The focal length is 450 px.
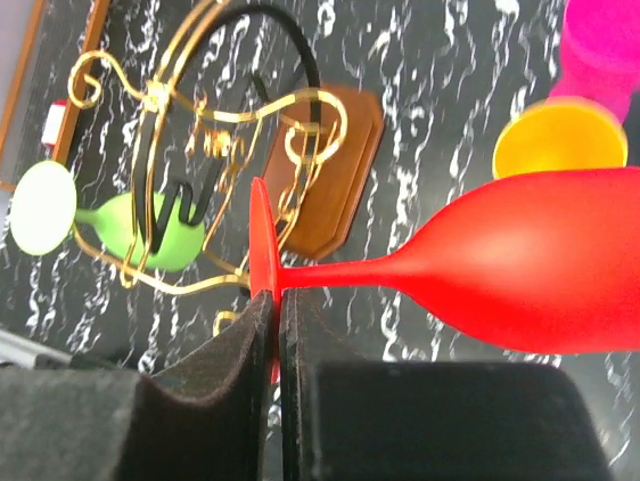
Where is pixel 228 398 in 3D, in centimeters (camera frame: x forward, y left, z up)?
(7.0, 1.4, -2.5)

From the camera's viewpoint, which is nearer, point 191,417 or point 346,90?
point 191,417

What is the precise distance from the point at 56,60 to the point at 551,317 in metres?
0.891

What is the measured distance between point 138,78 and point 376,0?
0.385 metres

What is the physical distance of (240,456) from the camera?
85 mm

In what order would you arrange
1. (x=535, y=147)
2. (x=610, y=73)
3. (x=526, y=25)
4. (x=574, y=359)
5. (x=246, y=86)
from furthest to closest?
(x=246, y=86) > (x=526, y=25) > (x=574, y=359) > (x=535, y=147) > (x=610, y=73)

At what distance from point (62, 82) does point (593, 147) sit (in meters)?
0.805

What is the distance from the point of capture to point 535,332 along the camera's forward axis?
0.547 feet

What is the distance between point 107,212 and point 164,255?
86mm

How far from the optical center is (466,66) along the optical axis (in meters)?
0.515

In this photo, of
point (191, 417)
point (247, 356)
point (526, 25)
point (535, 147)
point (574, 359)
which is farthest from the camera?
point (526, 25)

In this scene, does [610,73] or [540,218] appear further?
[610,73]

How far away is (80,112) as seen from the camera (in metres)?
0.738

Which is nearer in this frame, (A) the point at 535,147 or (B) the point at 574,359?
(A) the point at 535,147

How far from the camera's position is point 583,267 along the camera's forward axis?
0.159 m

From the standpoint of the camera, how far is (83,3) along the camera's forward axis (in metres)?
0.763

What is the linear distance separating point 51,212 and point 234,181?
0.268 m

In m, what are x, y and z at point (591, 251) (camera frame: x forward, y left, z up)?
(0.160, -0.096, -0.004)

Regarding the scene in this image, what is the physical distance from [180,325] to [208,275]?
8.4 centimetres

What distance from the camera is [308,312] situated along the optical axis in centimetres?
11.8

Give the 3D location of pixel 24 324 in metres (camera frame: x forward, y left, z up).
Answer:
(0.736, 0.502, -0.142)

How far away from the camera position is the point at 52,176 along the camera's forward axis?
13.82 inches

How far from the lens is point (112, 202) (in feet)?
1.398
